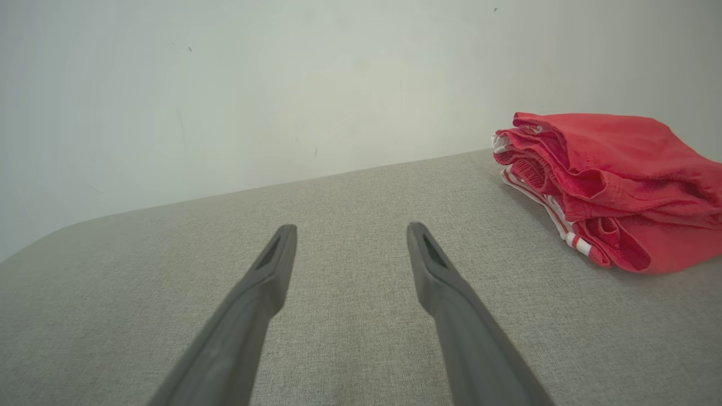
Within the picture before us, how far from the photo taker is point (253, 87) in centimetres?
55.5

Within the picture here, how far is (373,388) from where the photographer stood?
16.8cm

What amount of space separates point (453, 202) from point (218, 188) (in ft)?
1.894

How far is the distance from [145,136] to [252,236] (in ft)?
1.645

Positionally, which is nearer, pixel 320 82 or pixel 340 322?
pixel 340 322

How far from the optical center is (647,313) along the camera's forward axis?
0.172 meters

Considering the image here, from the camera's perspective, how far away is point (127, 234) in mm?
391

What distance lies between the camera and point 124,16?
49.1cm

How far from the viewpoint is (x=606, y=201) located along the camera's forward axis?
7.50 inches

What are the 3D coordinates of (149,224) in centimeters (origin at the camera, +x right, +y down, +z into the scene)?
(-32.1, 0.0, 41.0)

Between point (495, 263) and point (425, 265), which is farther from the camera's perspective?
point (495, 263)

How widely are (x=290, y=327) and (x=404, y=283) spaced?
0.096 metres

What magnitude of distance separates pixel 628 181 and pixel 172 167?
31.06 inches

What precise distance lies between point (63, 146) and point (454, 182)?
877 millimetres

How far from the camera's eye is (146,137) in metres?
0.606

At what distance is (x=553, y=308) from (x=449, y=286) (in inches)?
6.18

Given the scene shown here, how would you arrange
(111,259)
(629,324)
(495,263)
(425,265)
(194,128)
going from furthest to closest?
(194,128) > (111,259) > (495,263) > (629,324) > (425,265)

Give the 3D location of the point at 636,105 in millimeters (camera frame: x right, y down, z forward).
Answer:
(583, -253, 555)

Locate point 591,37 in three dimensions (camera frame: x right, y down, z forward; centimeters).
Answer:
(43.7, -35.7, 49.9)

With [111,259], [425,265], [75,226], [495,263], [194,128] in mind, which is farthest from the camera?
[194,128]

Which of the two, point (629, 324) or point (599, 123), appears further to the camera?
point (599, 123)

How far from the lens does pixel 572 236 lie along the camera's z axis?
0.706 ft

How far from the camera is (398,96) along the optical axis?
560mm
